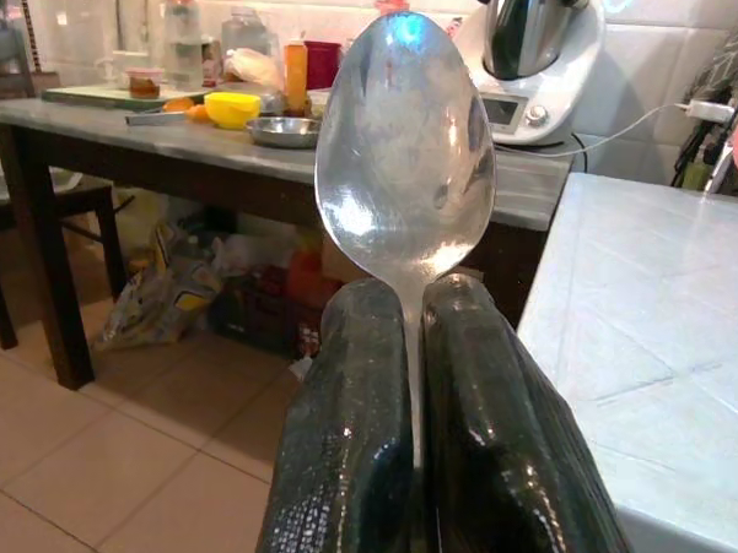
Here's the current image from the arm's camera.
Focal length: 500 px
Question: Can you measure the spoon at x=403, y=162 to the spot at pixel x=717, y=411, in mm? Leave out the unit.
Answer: 244

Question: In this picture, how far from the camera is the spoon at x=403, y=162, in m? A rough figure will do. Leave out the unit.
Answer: 0.11

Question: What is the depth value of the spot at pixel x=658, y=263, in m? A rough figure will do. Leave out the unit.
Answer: 0.47

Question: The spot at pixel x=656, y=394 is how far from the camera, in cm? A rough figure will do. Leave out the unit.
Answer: 27

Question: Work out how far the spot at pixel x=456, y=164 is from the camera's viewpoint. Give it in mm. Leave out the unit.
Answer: 115

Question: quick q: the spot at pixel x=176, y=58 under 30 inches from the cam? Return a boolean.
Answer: False

